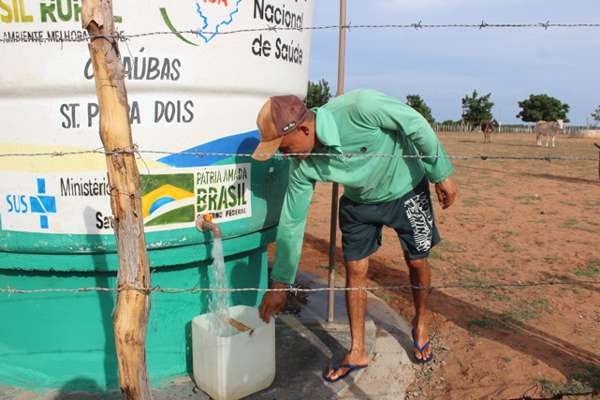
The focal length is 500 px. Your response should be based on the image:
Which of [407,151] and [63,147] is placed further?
[407,151]

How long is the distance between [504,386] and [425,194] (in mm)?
1146

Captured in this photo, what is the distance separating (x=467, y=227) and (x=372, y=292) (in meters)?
3.01

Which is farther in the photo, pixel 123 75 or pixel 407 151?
pixel 407 151

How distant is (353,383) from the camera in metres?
2.83

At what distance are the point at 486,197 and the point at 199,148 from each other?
760cm

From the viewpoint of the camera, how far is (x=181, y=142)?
2.54 m

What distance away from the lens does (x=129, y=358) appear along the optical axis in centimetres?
179

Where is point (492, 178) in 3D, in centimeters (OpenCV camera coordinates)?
(450, -50, 1176)

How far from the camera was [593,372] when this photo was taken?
2902 mm

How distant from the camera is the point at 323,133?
248cm

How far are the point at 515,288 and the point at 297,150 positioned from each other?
277cm

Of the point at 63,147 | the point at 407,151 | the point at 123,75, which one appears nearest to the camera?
the point at 123,75

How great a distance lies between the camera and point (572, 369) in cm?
294

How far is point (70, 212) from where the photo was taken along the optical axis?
248cm

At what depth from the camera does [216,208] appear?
8.93ft

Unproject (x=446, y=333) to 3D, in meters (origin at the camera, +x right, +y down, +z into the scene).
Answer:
(1.01, 0.92, 3.49)

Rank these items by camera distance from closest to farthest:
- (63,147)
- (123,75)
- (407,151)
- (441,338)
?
(123,75)
(63,147)
(407,151)
(441,338)

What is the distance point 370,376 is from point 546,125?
76.9 ft

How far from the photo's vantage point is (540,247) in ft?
18.7

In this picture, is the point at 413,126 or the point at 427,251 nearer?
the point at 413,126

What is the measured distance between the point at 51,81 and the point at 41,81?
0.16 ft

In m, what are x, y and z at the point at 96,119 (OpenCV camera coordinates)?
(-0.97, -0.38, 2.40)
